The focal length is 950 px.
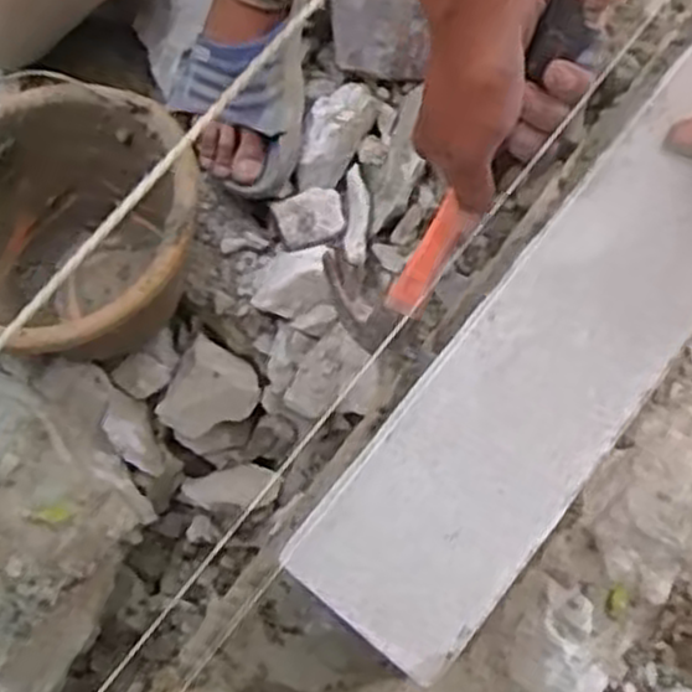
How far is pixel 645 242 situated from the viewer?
510 millimetres

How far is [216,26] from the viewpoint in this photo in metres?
0.900

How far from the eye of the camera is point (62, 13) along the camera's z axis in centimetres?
93.6

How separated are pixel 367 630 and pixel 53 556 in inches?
15.17

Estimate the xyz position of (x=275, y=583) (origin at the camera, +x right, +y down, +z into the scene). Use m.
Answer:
(-0.049, 0.165, 0.667)

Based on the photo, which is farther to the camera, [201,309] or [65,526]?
[201,309]

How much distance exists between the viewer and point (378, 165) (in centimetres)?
92.8

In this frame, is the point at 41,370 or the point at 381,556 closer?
the point at 381,556

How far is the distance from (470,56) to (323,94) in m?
0.475

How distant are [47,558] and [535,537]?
44.4 cm

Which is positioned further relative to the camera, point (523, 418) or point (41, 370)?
point (41, 370)

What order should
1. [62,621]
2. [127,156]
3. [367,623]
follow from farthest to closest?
[127,156]
[62,621]
[367,623]

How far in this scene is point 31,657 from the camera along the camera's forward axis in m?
0.755

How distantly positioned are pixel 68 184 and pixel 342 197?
0.267 m

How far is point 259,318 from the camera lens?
89.1 cm

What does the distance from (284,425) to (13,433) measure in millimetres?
247

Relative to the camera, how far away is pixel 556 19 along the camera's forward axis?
1.617 feet

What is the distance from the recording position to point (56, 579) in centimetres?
76.0

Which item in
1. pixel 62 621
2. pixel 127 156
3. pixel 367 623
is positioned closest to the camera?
pixel 367 623

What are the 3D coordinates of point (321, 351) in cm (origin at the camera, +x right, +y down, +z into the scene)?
(-2.1, 0.5, 83.3)

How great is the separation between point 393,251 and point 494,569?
470 mm

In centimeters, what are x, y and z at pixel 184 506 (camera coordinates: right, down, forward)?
(-15.7, 15.6, 92.5)

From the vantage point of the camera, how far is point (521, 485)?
487 mm
